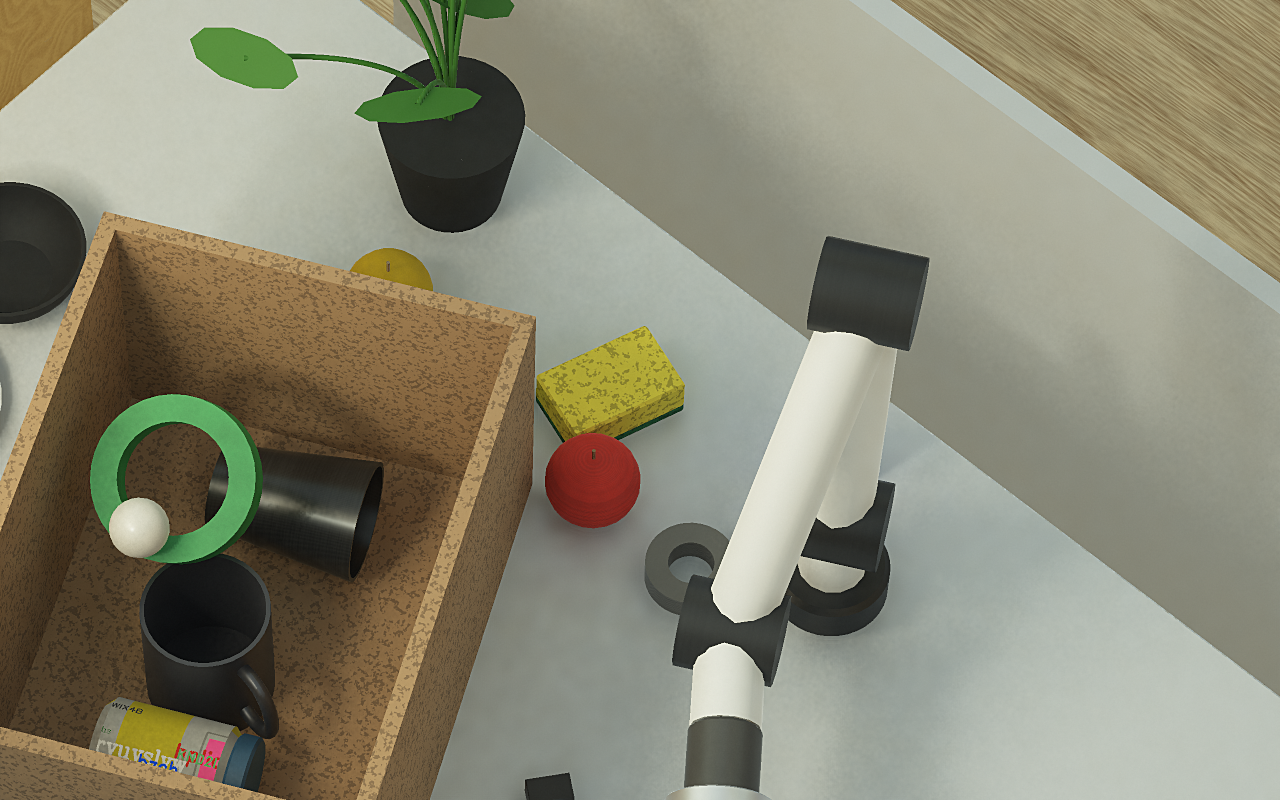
### Tell me which of pixel (458, 609) and pixel (523, 63) is more distant from the lens.
Pixel (523, 63) is more distant.

### Compute the depth of the jar at (180, 743) in camera coordinates.
Depth: 3.66 metres.

### For this image, determine the depth of the sponge at (611, 388).
About 3.86 metres.

### How far off is pixel (418, 422) from whoever took this picture?
3.80 metres.

### Depth to pixel (53, 219), please.
The depth is 3.93 metres.

### Distance of pixel (54, 685) from the lens?
Estimated at 3.76 metres.

